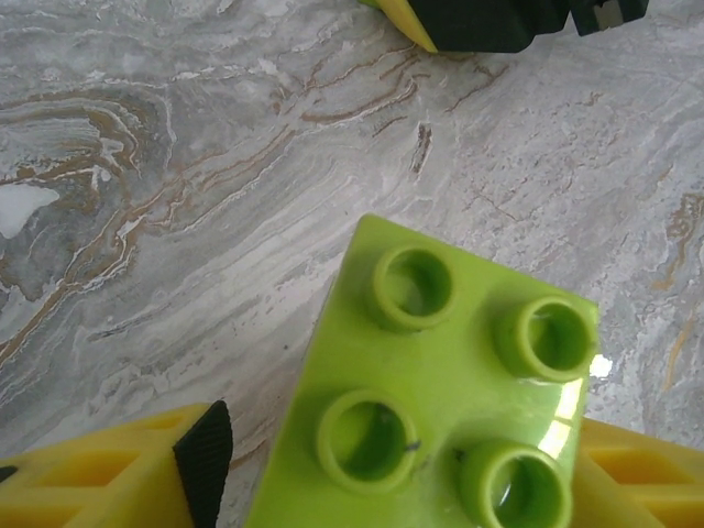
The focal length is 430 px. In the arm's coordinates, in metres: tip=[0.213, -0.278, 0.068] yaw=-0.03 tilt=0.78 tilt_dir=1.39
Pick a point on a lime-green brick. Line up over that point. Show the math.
Lime-green brick: at (436, 409)
Where the gripper would land: (363, 427)
Offset right in the picture ≈ 0.006 m
Offset up in the picture ≈ 0.003 m
Picture right, in the arm's axes = (cos(yaw), sin(yaw)) = (cos(-0.03), sin(-0.03)) = (1.000, -0.030)
Picture up, in the arm's axes = (-sin(yaw), cos(yaw)) = (0.030, 1.000)
Move = offset right × picture right + offset up × picture up = 0.006 × (1.000, -0.030) + 0.003 × (0.030, 1.000) = (0.006, 0.003) m
New position = tip + move = (0.213, -0.278) + (0.006, 0.003) = (0.219, -0.275) m
Length of the move = √(0.006² + 0.003²) = 0.007 m
Already lined up (within 0.02 m)? 0.007 < 0.02, so yes
